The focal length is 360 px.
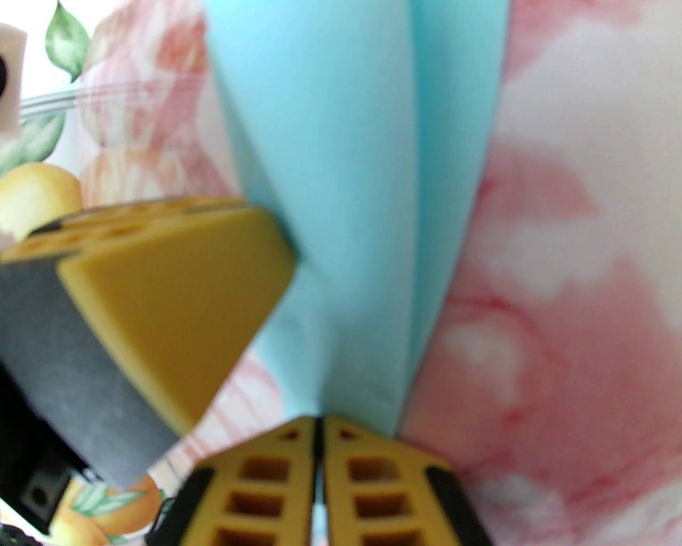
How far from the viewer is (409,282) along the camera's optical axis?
0.063 m

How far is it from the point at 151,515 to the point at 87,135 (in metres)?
0.856

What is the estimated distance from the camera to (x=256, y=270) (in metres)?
0.062

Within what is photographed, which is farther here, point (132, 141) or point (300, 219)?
point (132, 141)

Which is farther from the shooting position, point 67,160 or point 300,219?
point 67,160

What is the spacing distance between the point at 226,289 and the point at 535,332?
0.051 m

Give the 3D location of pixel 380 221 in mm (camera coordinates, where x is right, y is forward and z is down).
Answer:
(10, 63, -7)

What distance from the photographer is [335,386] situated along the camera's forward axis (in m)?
0.085

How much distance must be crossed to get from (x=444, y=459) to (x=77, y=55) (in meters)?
0.632

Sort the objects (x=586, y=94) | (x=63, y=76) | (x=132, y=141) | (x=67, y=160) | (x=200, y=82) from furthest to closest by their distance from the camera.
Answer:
(x=67, y=160) > (x=63, y=76) > (x=132, y=141) > (x=200, y=82) > (x=586, y=94)

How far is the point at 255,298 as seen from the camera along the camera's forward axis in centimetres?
6.1

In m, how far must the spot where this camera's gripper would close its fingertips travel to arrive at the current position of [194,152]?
0.103

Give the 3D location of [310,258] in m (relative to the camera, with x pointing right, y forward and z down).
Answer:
(-0.003, 0.078, -0.001)

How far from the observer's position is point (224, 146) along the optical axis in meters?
0.100

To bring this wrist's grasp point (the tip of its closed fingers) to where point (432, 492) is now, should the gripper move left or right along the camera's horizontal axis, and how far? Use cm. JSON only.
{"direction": "right", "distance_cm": 1.8}

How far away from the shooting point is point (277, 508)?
2.34 inches

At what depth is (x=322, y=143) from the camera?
68 millimetres

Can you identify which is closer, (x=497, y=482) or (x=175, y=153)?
(x=497, y=482)

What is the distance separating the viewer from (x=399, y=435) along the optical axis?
0.248 ft

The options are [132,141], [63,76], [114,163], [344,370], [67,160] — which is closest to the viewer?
[344,370]

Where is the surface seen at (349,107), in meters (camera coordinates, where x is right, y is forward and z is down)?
(0.005, 0.061, -0.028)

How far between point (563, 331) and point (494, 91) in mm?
37

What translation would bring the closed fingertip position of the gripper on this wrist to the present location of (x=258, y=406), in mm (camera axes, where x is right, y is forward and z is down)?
(-27, 40, 8)

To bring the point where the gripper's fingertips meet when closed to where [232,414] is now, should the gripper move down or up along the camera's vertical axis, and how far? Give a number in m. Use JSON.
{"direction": "down", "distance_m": 0.025}

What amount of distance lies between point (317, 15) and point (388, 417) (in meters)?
0.089

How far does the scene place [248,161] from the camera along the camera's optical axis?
0.090 m

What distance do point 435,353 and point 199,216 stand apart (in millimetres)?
52
